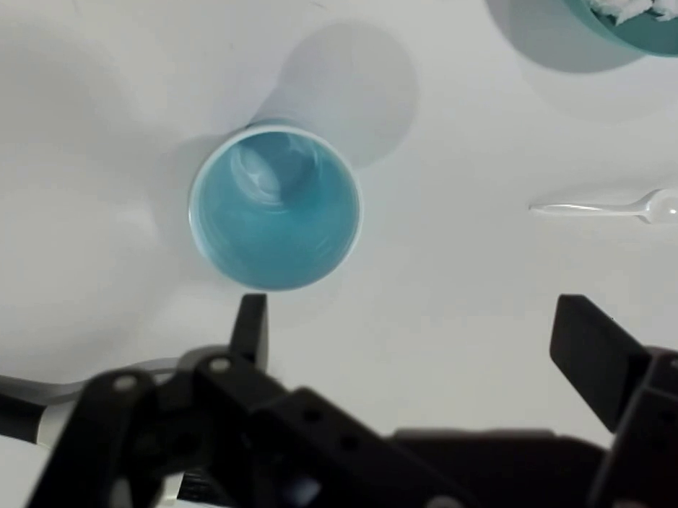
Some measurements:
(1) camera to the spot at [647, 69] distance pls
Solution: 40.7 cm
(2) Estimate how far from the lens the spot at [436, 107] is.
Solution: 39.6 cm
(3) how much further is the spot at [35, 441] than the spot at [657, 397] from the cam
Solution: 32.3 cm
